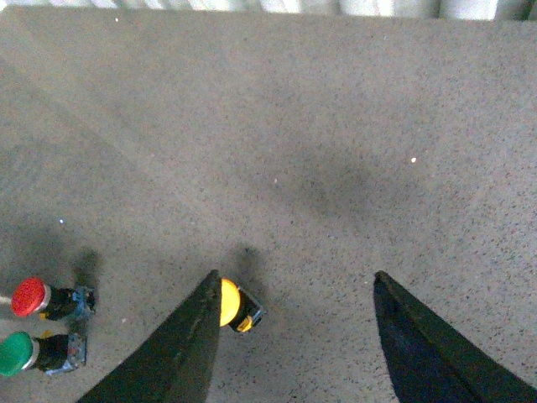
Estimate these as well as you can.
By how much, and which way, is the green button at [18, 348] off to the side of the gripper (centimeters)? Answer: 24.6cm to the left
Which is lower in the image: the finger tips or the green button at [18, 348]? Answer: the green button at [18, 348]
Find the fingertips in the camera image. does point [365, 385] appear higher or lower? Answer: lower
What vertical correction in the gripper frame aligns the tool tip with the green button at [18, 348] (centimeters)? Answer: 20.4cm down
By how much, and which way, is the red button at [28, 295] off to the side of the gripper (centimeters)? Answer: 25.2cm to the left
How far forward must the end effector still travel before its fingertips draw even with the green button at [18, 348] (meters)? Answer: 0.127m
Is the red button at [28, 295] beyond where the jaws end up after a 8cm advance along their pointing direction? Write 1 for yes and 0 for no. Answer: 1
